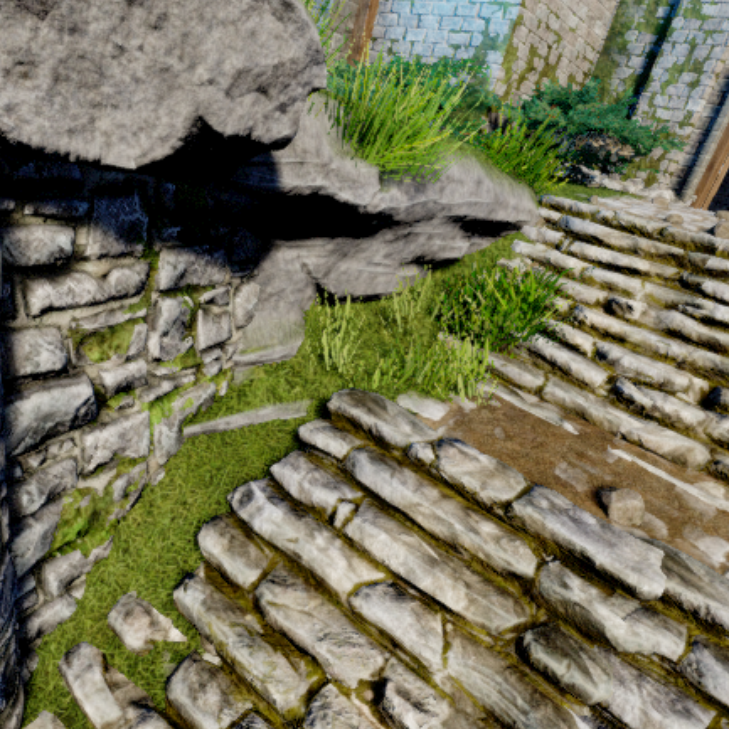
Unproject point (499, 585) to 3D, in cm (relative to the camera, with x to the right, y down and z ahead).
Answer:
(85, 142, 343)

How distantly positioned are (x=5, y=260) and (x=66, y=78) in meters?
0.91

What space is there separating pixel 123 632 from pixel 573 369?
4.34 meters

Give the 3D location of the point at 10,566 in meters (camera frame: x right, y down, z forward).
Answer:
(-1.95, 1.11, 2.79)

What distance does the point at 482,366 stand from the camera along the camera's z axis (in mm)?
5219

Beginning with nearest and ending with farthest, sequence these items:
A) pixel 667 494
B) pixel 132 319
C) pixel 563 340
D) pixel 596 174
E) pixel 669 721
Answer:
pixel 669 721 < pixel 132 319 < pixel 667 494 < pixel 563 340 < pixel 596 174

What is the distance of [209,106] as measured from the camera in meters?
2.64

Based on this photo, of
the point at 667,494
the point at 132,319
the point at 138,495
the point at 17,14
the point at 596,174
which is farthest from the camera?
the point at 596,174

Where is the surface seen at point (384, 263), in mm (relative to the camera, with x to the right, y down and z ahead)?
(183, -981, 5398)

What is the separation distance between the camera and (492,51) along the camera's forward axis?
8.48 meters

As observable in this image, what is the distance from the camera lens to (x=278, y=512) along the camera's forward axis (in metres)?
3.77

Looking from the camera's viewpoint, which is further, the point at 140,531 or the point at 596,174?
the point at 596,174

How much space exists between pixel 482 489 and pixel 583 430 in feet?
5.12

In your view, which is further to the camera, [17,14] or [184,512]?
[184,512]

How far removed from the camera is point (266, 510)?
3772 millimetres

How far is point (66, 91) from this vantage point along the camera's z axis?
2.33m

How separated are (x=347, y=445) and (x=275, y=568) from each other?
1047 millimetres

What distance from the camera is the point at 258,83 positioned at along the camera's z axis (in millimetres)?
2694

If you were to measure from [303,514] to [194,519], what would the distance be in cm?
83

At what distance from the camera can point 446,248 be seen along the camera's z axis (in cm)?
578

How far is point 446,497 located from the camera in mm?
3839

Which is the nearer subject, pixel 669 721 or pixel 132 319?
pixel 669 721

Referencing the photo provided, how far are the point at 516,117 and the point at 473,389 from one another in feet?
17.0
